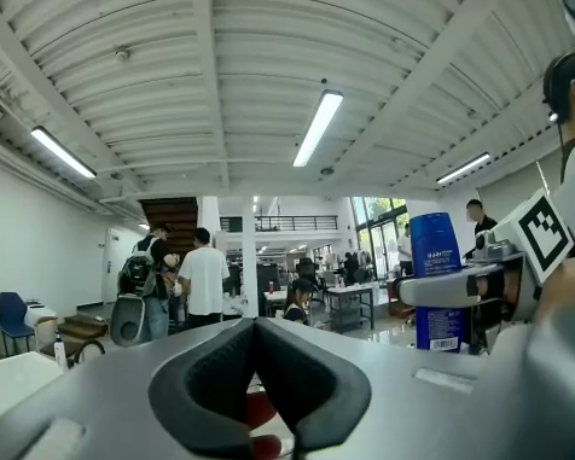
From the white shirt at (201, 280) to the surface at (402, 188) it is 4.54 meters.
In the real scene, the surface at (196, 281) and the surface at (375, 137) are separated by 2.76 meters, point to point.
Between the surface at (375, 137) and the white shirt at (201, 280), the one more in the foreground is the white shirt at (201, 280).
The photo places the surface at (402, 188) at a depth of 4.01 meters.
